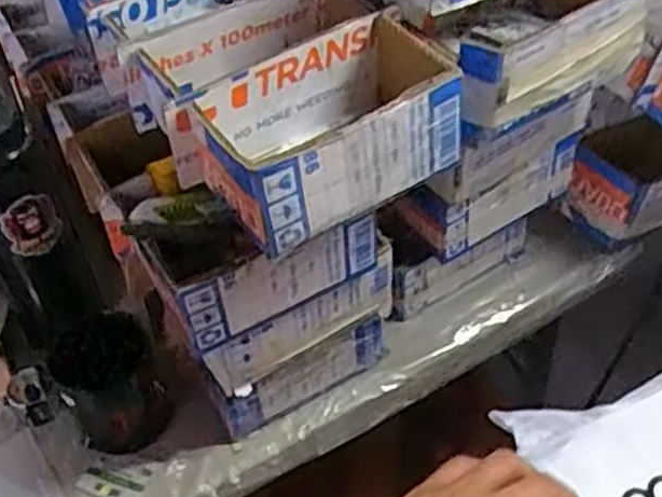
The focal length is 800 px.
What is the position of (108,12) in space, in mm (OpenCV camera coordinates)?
(-164, -174, 588)

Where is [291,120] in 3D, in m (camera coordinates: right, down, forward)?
(-0.028, -0.092, 0.574)

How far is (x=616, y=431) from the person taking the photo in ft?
1.739

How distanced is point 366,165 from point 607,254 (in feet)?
1.344

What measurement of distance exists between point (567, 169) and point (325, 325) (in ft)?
0.926

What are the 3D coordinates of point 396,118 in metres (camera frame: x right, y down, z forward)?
(0.040, -0.080, 0.493)

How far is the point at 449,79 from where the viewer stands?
1.647ft

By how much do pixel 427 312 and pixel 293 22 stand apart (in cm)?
32.0

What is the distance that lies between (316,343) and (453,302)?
196 mm

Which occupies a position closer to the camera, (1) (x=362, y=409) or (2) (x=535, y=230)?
(1) (x=362, y=409)

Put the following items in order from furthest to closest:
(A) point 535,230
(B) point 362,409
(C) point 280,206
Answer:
(A) point 535,230
(B) point 362,409
(C) point 280,206

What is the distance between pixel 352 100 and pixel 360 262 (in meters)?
0.120

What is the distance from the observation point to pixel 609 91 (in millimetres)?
775

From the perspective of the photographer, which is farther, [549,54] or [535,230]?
[535,230]

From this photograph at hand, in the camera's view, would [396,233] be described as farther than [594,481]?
Yes

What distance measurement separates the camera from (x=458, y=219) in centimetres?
69.4

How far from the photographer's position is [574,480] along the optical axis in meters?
0.507

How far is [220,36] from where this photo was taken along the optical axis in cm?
58.3

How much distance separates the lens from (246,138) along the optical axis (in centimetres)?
55.9

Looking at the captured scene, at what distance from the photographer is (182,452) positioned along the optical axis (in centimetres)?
70.4

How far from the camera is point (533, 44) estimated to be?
538 mm

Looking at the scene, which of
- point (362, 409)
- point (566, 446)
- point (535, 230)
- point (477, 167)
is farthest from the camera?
point (535, 230)

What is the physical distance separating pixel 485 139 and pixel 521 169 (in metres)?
0.127
